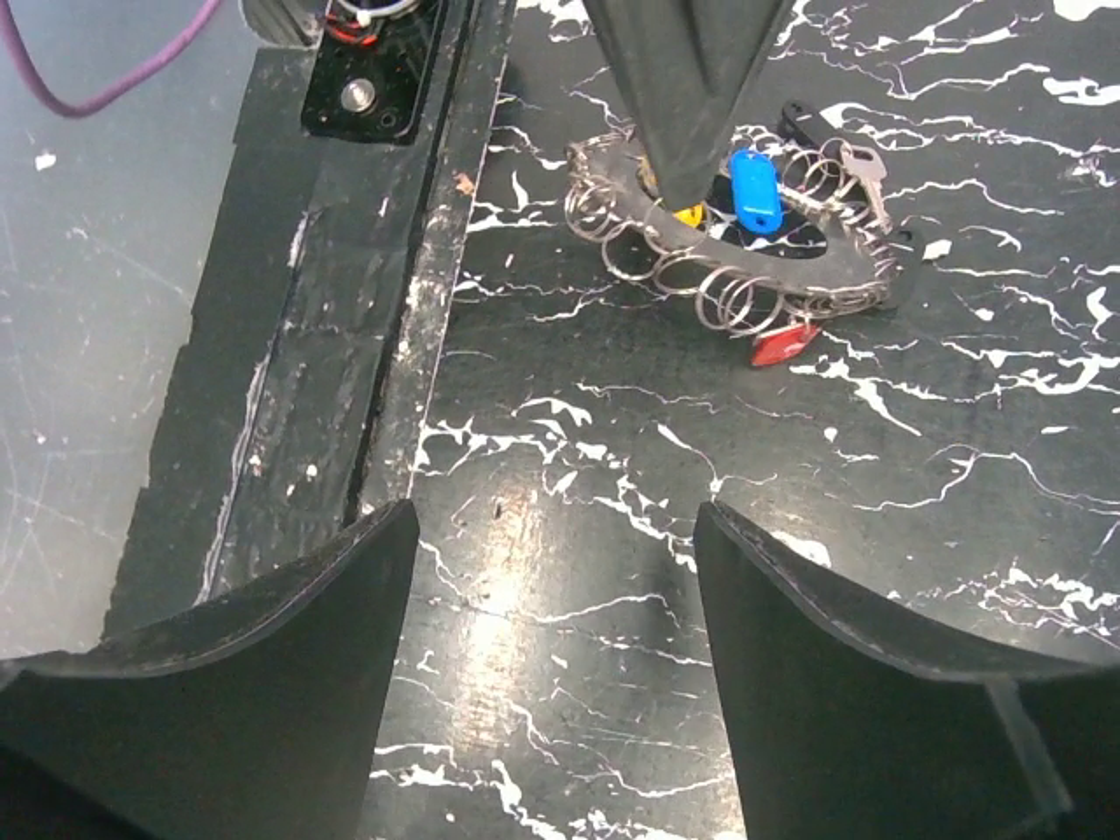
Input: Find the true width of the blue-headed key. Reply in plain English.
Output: Roughly 21 mm.
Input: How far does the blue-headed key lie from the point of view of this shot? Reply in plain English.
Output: Close to 316 mm.
